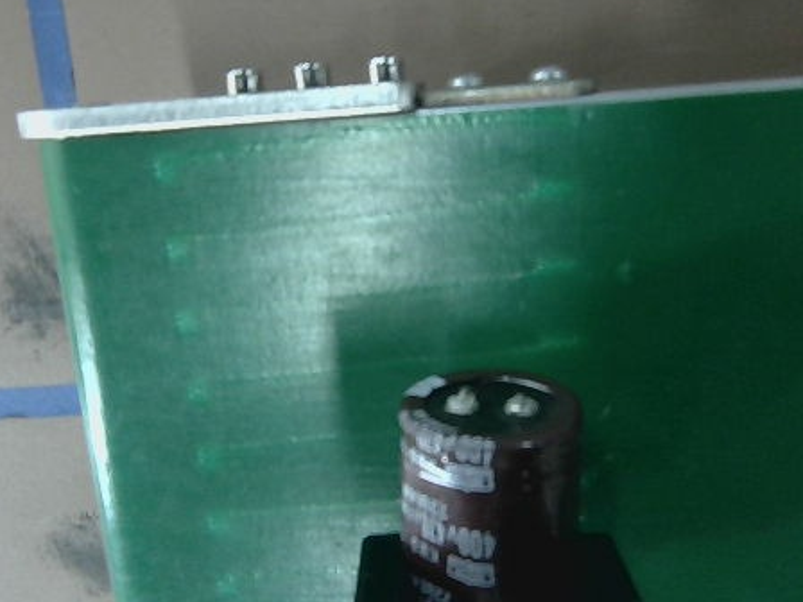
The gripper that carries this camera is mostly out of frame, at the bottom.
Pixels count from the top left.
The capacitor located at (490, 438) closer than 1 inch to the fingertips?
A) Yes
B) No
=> B
